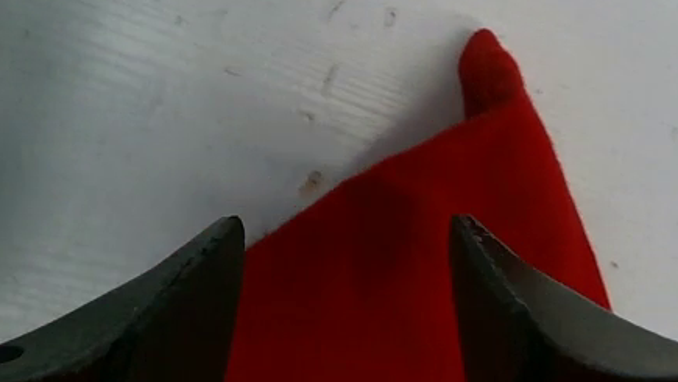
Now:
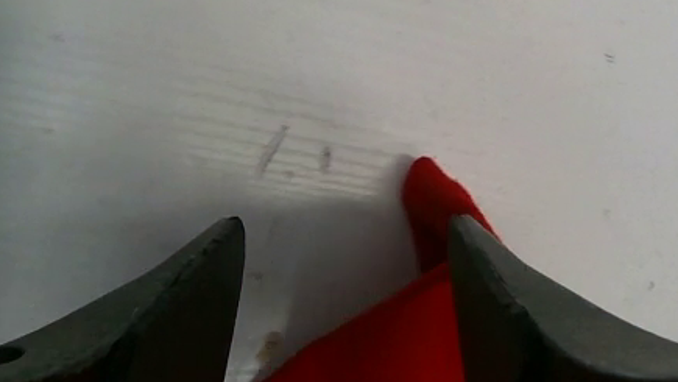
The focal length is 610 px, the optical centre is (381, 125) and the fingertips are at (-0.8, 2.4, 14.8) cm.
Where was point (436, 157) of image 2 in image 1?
[497, 30]
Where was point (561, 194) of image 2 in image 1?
[626, 97]
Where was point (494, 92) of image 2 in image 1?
out of view
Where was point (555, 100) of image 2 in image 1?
[636, 1]
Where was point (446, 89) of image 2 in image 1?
out of view
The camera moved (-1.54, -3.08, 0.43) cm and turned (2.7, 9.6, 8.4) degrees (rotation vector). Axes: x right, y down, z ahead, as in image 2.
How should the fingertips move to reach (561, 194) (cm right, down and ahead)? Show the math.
Match in image 1: (626, 97)
Lens distortion: small
With the camera's turn undone = (626, 97) rotated by (-2.7, -9.6, -8.4) degrees = (510, 100)
Parallax in y = 100 − 194 = -94 px
Pixels from centre = 100 − 125 = -25 px
Depth = (focal length × move down − pixels from centre × move ahead) / parallax = (610 × (-3.08) − (-25) × 0.43) / (-94) = (-1878.8 − (-10.75)) / (-94) = -1868.05 / (-94) = 19.9 cm
Right of the camera = (x − centre x) × depth / focal length = (561 − 381) × 19.9 / 610 = 5.9 cm
Down from the camera = (y − centre y) × depth / focal length = (194 − 125) × 19.9 / 610 = 2.3 cm
From the fingertips = (right, down, depth) − fingertips = (5.9, 2.3, 19.9) − (-0.8, 2.4, 14.8) = (6.7, -0.1, 5.1) cm
Is that point where the fingertips would close? no
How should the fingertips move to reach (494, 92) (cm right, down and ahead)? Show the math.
Match in image 1: out of view, so can't triangulate
Estimated depth ≈ 19.6 cm
Right of the camera = (x − centre x) × depth / focal length = (494 − 381) × 19.6 / 610 = 3.6 cm
Down from the camera = (y − centre y) × depth / focal length = (92 − 125) × 19.6 / 610 = -1.1 cm
From the fingertips = (right, down, depth) − fingertips = (3.6, -1.1, 19.6) − (-0.8, 2.4, 14.8) = (4.4, -3.5, 4.8) cm
Is that point where the fingertips would close? no
